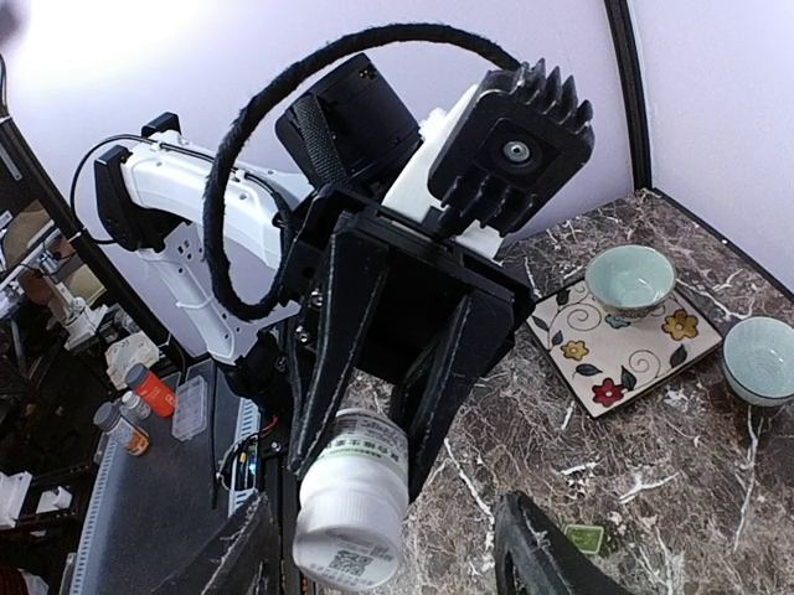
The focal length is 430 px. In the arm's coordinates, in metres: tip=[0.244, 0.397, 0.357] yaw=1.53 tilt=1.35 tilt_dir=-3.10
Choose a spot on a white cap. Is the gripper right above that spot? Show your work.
White cap: at (349, 533)
Where the gripper would land: (387, 514)
Error right in the image ≈ -0.005 m
Error up in the image ≈ -0.008 m
Image right, in the arm's axes = (cos(yaw), sin(yaw)) = (cos(1.53), sin(1.53)) = (0.041, 0.999)
Image up, in the arm's axes = (-sin(yaw), cos(yaw)) = (-0.999, 0.041)
Move = error right * image right + error up * image up = -0.005 * (0.041, 0.999) + (-0.008) * (-0.999, 0.041) = (0.008, -0.005) m
New position = tip + move = (0.244, 0.397) + (0.008, -0.005) = (0.252, 0.392) m
Length of the move = sqrt(0.008^2 + (-0.005)^2) = 0.009 m
Lined up (within 0.02 m)? 0.009 < 0.02, so yes
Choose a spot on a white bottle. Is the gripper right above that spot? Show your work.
White bottle: at (354, 489)
Where the gripper would land: (387, 514)
Error right in the image ≈ -0.004 m
Error up in the image ≈ 0.004 m
Image right, in the arm's axes = (cos(yaw), sin(yaw)) = (cos(1.53), sin(1.53)) = (0.041, 0.999)
Image up, in the arm's axes = (-sin(yaw), cos(yaw)) = (-0.999, 0.041)
Move = error right * image right + error up * image up = -0.004 * (0.041, 0.999) + 0.004 * (-0.999, 0.041) = (-0.004, -0.004) m
New position = tip + move = (0.244, 0.397) + (-0.004, -0.004) = (0.240, 0.393) m
Length of the move = sqrt((-0.004)^2 + (-0.004)^2) = 0.006 m
Lined up (within 0.02 m)? 0.006 < 0.02, so yes
